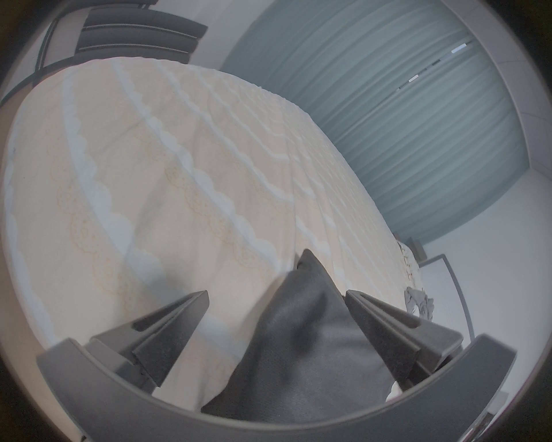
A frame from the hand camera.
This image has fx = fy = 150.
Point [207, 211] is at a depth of 0.11 metres.
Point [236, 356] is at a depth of 0.07 metres.
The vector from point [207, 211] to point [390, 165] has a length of 1.73 metres.
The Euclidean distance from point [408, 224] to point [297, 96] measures 1.90 metres.
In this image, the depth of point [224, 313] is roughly 0.08 metres.
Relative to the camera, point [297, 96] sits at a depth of 1.23 metres.
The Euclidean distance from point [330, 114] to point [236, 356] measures 1.70 metres.
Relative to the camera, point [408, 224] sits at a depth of 1.41 metres.
